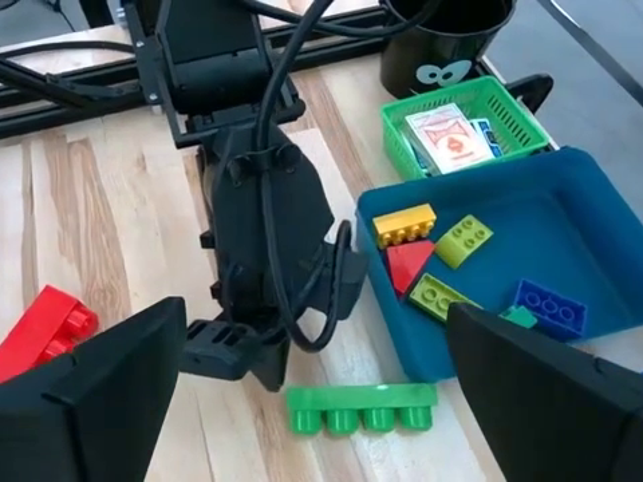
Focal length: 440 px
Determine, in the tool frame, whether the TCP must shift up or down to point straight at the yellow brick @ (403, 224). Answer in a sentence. In the gripper's frame, pointing straight at the yellow brick @ (403, 224) requires the gripper to move down.
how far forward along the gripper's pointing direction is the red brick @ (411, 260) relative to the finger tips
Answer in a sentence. Along the tool axis, the red brick @ (411, 260) sits beyond the tool tip by 11.6 in.
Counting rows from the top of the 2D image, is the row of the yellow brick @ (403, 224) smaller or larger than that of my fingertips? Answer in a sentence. The row number is smaller for the yellow brick @ (403, 224).
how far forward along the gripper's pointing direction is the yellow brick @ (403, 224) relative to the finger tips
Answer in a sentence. Along the tool axis, the yellow brick @ (403, 224) sits beyond the tool tip by 12.8 in.
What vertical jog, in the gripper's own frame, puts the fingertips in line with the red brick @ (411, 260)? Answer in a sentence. In the gripper's own frame, the vertical correction needed to align with the red brick @ (411, 260) is 4.3 in down.
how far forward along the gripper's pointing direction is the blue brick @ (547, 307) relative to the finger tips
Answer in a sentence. Along the tool axis, the blue brick @ (547, 307) sits beyond the tool tip by 10.8 in.
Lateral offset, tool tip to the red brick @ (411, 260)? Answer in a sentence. In the left-right direction, the red brick @ (411, 260) is displaced from the claw by 4.7 in to the right.
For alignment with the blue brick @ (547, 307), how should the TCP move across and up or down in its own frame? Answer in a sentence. To line the gripper up with the blue brick @ (547, 307) in its own frame, it should move 9.8 in to the right and 5.9 in down.
